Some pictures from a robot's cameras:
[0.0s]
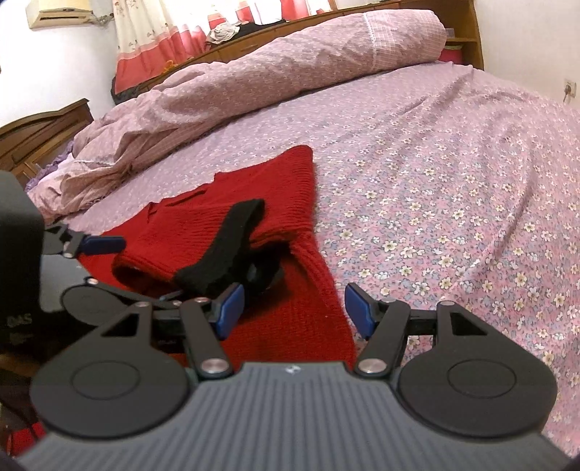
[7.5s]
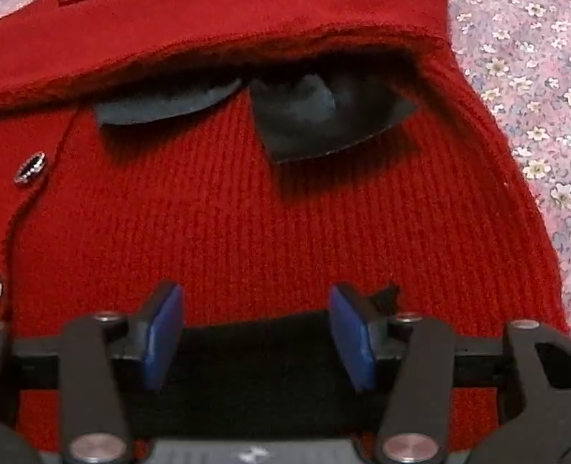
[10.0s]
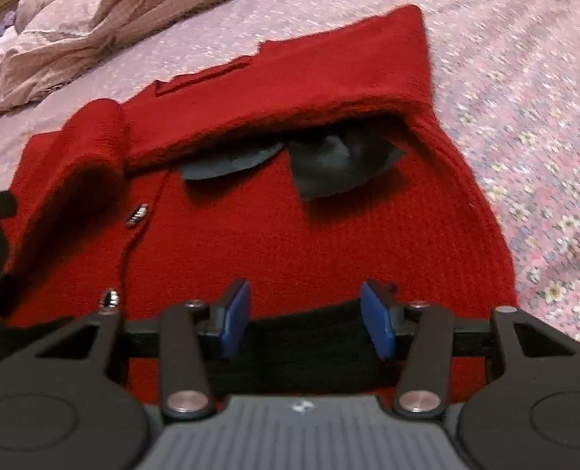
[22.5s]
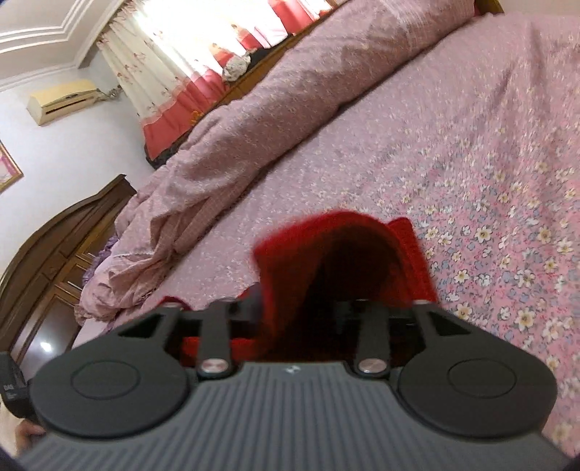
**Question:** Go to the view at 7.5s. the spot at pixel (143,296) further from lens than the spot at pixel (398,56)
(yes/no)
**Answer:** no

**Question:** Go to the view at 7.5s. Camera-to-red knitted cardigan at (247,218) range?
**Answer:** Estimated at 8.1 in.

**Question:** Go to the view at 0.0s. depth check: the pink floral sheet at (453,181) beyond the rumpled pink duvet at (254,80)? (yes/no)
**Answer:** no

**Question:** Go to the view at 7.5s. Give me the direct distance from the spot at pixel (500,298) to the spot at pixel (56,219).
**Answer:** Around 7.3 in, point to point.

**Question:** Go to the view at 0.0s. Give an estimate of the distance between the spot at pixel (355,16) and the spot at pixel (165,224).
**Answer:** Roughly 34.8 in.

